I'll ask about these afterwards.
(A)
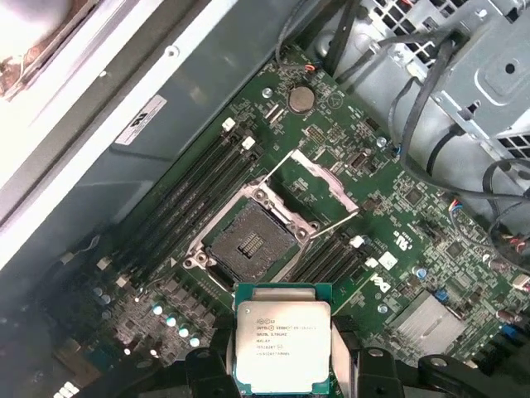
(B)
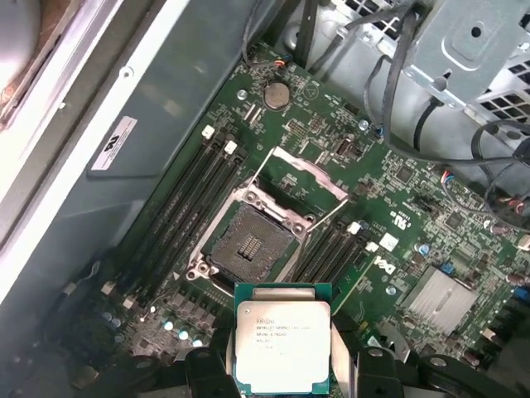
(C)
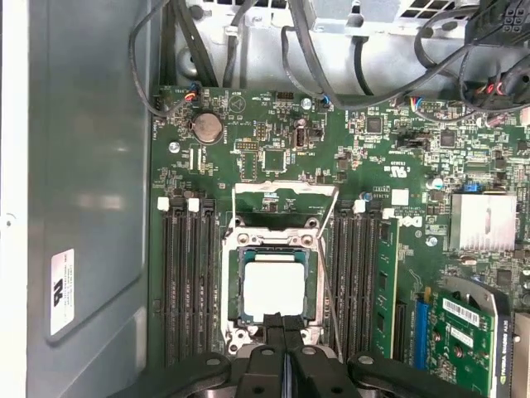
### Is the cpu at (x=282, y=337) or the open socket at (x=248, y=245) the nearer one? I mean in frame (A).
That would be the cpu.

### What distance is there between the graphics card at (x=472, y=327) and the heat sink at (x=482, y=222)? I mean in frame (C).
Just about 3.4 in.

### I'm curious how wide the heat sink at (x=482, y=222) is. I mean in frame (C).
I'd estimate 1.9 in.

